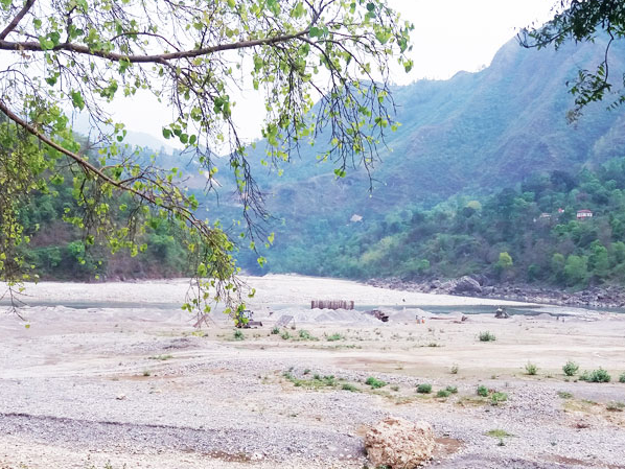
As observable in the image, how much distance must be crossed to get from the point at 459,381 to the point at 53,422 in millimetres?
16088

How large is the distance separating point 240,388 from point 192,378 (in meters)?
2.76

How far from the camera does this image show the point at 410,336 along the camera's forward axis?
1771 inches

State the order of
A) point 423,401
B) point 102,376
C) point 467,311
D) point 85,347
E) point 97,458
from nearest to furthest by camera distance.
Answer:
point 97,458, point 423,401, point 102,376, point 85,347, point 467,311

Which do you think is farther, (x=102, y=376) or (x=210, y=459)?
(x=102, y=376)

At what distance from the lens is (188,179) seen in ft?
17.8

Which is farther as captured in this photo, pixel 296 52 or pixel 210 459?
pixel 210 459

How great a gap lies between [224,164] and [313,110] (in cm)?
114

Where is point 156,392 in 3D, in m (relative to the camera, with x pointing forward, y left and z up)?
(24.87, 6.08, -6.15)

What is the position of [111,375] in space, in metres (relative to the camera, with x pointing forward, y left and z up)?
(27.96, 8.78, -6.17)

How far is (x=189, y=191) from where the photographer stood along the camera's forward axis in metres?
5.59

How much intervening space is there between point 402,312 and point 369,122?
57519 mm

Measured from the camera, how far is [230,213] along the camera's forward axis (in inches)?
221

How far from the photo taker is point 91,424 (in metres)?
20.0

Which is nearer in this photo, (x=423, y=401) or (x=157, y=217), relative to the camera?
(x=157, y=217)

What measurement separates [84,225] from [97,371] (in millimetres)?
25229

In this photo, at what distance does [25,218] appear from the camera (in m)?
9.33

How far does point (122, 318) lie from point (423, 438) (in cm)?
3639

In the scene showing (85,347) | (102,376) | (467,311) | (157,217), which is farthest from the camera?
(467,311)

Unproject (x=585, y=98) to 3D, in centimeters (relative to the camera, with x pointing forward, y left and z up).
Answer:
(575, -237, 116)

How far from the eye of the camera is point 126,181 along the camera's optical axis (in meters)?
5.33

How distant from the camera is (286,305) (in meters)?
72.0

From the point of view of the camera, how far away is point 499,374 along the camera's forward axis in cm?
2897
